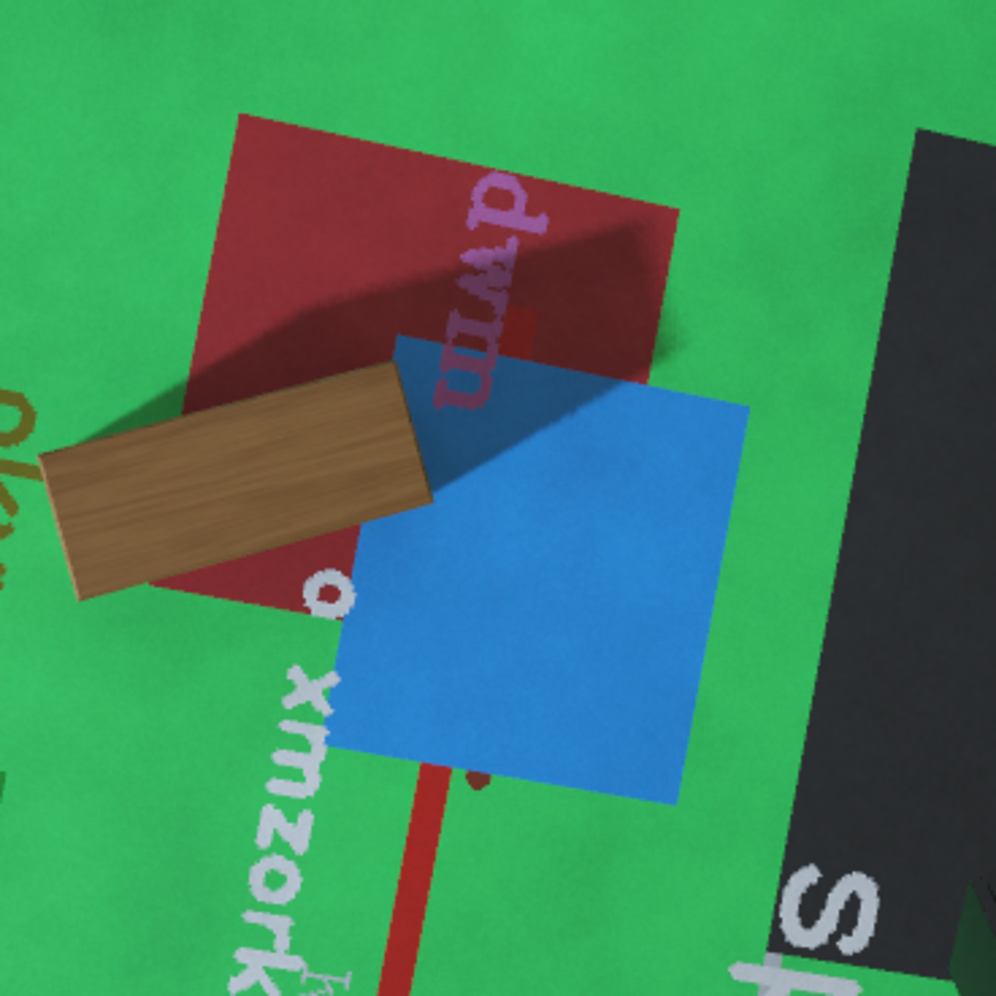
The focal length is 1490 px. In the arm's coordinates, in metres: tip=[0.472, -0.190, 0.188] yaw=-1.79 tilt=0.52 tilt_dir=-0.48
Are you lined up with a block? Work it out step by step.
Block: pixel (234, 480)
Spot straight below the gripper: (319, 683)
Error right in the picture ≈ -0.016 m
Error up in the picture ≈ 0.038 m
Picture right, in the arm's axes = (cos(yaw), sin(yaw)) = (cos(-1.79), sin(-1.79)) = (-0.217, -0.976)
Picture up, in the arm's axes = (-sin(yaw), cos(yaw)) = (0.976, -0.217)
Move = error right × picture right + error up × picture up = -0.016 × (-0.217, -0.976) + 0.038 × (0.976, -0.217) = (0.041, 0.007) m
New position = tip + move = (0.472, -0.190) + (0.041, 0.007) = (0.513, -0.183) m
Distance to move = √(0.041² + 0.007²) = 0.042 m
Lined up (within 0.02 m)? 0.042 ≥ 0.02, so no
